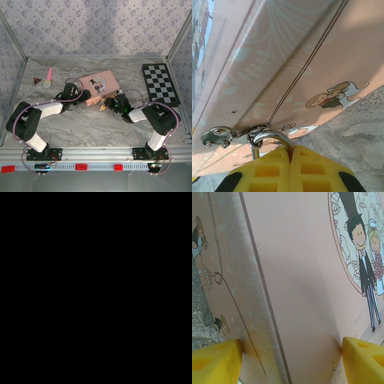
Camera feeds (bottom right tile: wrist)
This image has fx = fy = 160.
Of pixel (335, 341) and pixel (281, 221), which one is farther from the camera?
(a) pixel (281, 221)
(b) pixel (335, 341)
b
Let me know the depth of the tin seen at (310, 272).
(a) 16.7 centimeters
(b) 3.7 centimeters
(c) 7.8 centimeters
c
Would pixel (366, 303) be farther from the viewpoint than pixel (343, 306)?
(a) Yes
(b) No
a
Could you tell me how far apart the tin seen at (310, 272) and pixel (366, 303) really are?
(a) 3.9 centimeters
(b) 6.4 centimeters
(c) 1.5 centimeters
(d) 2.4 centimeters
b
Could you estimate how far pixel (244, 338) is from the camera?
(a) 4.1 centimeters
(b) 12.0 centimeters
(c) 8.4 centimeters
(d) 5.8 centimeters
c
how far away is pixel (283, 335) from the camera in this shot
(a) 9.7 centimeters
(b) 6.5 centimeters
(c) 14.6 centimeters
b
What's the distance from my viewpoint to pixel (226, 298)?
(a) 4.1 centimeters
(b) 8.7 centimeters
b
